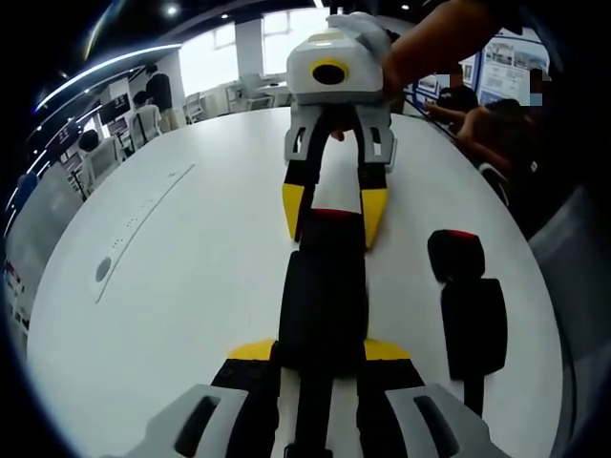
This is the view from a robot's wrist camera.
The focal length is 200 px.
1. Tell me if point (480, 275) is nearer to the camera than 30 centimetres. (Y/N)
Y
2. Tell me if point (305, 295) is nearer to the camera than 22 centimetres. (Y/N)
Y
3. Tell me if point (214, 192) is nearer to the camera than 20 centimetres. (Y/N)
N
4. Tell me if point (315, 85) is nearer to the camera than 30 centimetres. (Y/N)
Y
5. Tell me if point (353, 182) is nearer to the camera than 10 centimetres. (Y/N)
N
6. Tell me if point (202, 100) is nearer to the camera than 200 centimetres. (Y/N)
N
